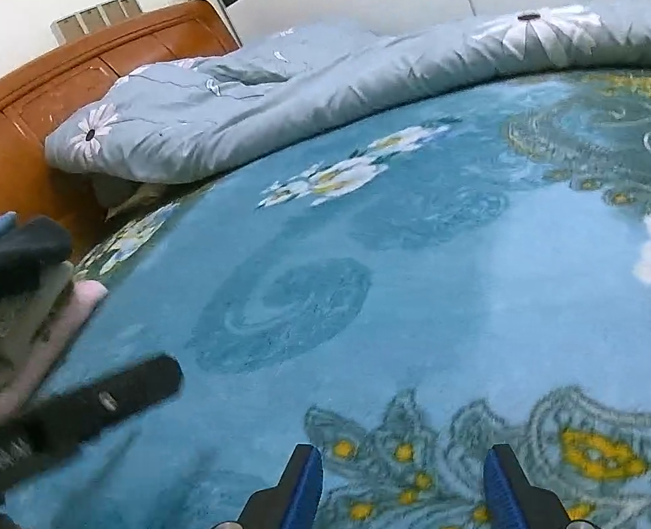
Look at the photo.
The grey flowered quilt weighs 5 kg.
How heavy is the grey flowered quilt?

5 kg

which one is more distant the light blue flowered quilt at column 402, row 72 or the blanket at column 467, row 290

the light blue flowered quilt

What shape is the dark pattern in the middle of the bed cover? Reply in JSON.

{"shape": "spiral"}

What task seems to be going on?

A gripper seems to be handling or tidying cloth items on a bed.

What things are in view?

Bed, wooden headboard, grey flowered quilt, blue patterned blanket, pile of folded cloth, gripper parts

